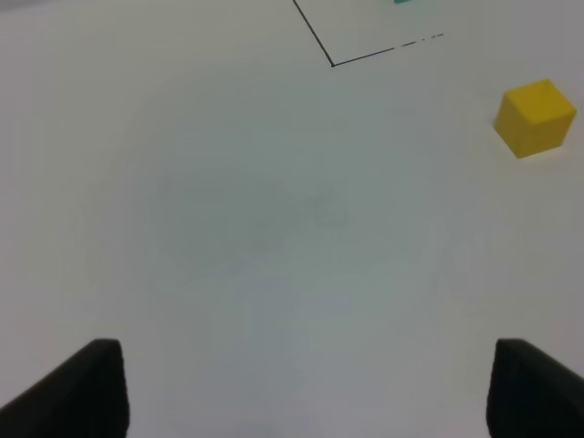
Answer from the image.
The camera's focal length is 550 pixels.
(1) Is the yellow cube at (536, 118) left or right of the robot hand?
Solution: right
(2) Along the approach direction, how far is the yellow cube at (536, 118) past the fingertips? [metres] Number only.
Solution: 0.308
